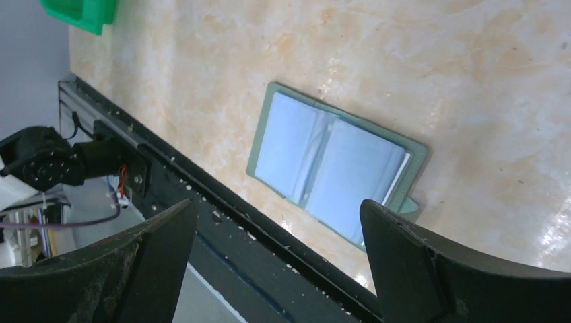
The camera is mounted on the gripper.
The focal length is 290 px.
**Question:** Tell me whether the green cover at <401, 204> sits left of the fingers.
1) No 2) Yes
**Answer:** 1

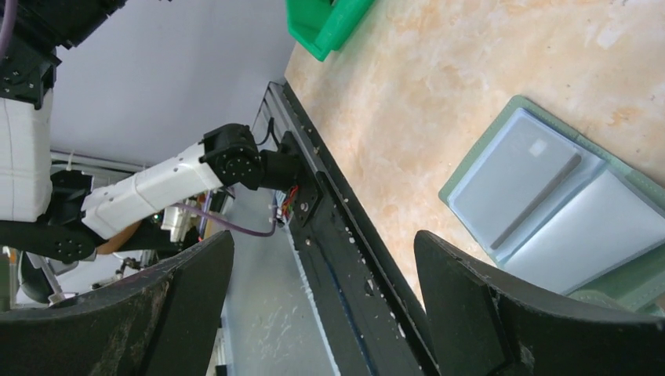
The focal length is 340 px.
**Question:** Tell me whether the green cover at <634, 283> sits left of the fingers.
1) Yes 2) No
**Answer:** 2

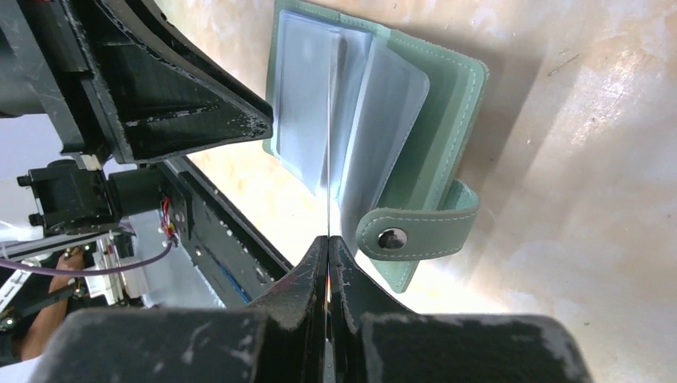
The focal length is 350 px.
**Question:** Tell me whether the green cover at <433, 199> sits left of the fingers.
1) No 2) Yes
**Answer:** 1

